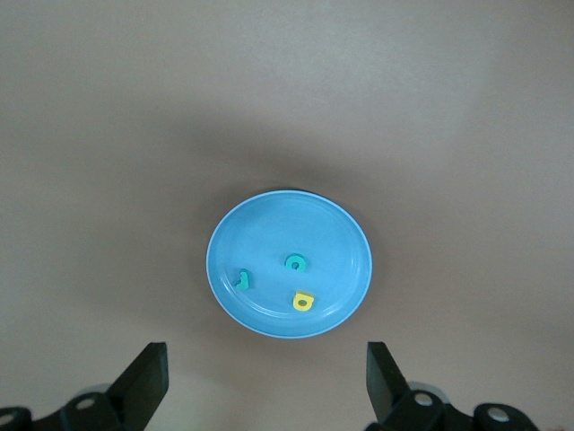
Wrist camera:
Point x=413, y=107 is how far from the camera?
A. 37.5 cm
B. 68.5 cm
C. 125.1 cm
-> A. 37.5 cm
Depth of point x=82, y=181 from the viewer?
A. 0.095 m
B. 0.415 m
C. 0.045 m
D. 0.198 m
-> B. 0.415 m
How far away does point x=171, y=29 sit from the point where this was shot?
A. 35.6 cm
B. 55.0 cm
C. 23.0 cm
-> A. 35.6 cm
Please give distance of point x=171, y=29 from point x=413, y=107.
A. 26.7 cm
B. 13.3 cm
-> A. 26.7 cm
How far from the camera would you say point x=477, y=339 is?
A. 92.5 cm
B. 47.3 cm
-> B. 47.3 cm
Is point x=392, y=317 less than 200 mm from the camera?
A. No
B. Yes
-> A. No
